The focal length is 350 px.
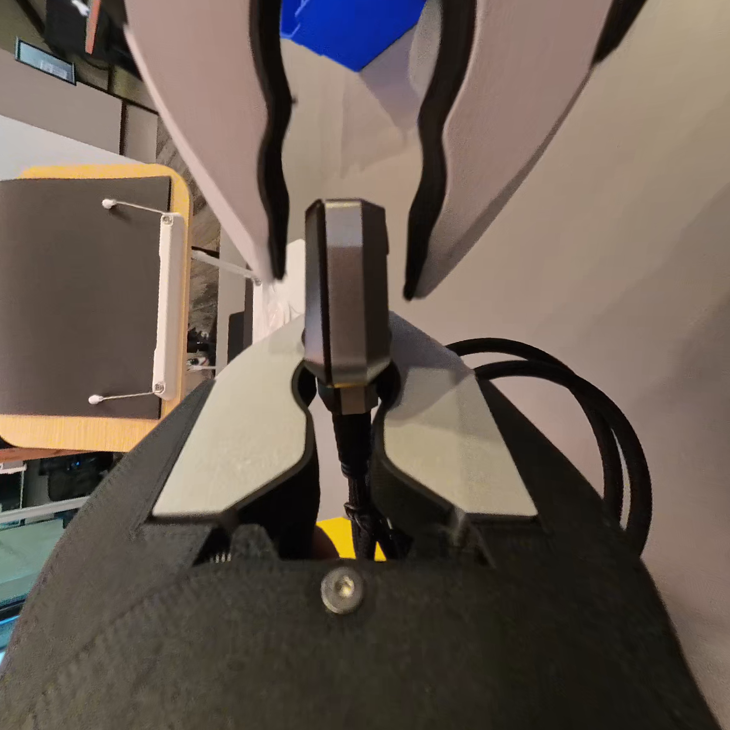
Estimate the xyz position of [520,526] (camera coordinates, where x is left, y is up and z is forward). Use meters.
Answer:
(-0.027, -0.028, 0.064)

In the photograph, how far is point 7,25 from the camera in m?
4.27

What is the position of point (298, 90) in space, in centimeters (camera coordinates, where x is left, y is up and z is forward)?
(10.1, 41.6, 50.2)

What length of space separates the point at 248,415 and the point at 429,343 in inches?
2.23

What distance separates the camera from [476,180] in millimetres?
70

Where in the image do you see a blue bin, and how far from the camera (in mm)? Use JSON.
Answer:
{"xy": [349, 12], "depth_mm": 321}

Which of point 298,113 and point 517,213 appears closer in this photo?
point 517,213

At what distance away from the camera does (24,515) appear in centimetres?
302.4

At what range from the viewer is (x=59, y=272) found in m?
0.40

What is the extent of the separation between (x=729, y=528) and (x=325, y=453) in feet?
1.14

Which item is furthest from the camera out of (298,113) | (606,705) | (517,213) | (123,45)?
(123,45)

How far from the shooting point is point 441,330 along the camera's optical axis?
324 millimetres

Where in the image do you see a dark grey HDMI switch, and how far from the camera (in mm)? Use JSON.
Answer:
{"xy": [349, 253], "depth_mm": 70}

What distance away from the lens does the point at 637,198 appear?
0.22 meters

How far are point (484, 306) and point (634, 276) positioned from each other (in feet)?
0.32

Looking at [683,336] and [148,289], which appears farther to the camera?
[148,289]

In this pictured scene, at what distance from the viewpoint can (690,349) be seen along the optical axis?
206 millimetres

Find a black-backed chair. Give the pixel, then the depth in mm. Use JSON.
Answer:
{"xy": [50, 294], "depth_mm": 398}

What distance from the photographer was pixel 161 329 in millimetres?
373

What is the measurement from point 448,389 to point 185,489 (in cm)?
6.3
